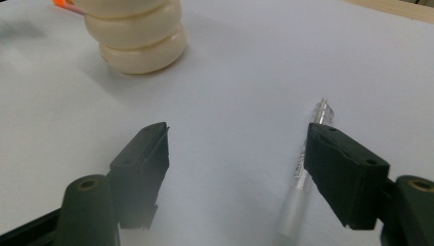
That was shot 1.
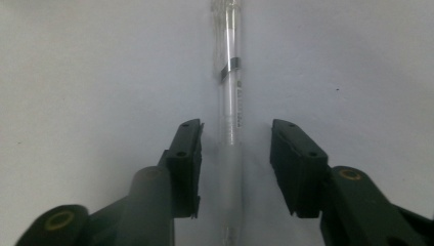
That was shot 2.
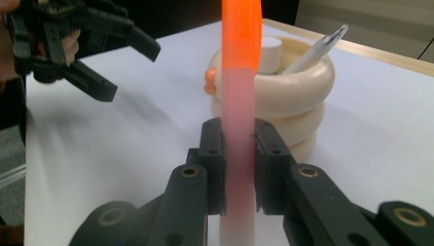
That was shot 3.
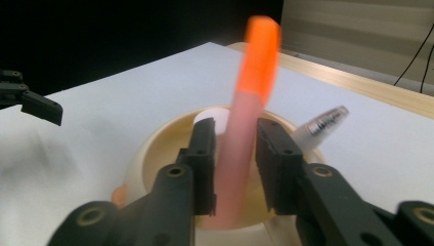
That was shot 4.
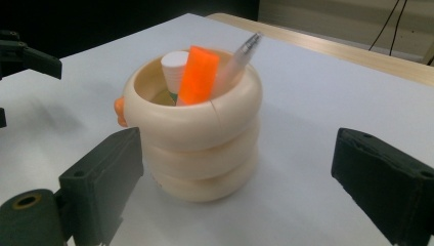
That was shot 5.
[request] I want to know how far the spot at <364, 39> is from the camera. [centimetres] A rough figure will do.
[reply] 126
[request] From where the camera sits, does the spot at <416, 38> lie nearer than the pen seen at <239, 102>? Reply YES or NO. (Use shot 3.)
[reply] NO.
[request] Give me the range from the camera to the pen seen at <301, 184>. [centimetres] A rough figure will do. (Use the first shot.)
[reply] 15
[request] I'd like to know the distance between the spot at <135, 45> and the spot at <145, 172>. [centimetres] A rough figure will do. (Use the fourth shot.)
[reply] 68
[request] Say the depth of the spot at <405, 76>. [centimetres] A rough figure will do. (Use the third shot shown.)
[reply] 32
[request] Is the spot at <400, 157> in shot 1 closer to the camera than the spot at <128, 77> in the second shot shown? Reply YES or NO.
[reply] NO.
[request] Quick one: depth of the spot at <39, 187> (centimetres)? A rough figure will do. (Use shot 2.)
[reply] 13
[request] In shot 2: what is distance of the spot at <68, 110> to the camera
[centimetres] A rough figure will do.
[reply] 13
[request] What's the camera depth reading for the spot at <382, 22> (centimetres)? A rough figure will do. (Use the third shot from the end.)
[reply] 125
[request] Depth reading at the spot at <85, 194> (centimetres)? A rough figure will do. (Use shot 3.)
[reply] 20
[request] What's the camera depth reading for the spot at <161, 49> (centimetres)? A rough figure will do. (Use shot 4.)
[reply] 76
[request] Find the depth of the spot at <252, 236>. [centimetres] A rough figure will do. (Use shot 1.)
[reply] 14
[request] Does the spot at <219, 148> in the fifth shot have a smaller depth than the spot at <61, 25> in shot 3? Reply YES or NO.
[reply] YES.
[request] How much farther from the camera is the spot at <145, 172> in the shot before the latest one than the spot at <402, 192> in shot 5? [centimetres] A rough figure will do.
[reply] 4
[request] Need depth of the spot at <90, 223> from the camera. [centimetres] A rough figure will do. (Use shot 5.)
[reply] 6
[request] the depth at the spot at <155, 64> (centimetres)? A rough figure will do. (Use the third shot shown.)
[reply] 41
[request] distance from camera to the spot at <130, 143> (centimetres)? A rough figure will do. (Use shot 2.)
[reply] 12
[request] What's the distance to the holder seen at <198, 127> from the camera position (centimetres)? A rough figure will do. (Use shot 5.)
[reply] 13
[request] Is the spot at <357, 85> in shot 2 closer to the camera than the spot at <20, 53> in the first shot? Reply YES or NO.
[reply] YES.
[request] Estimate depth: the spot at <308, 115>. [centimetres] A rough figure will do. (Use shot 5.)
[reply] 26
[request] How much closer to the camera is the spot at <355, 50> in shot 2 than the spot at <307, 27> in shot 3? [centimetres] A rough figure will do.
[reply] 150
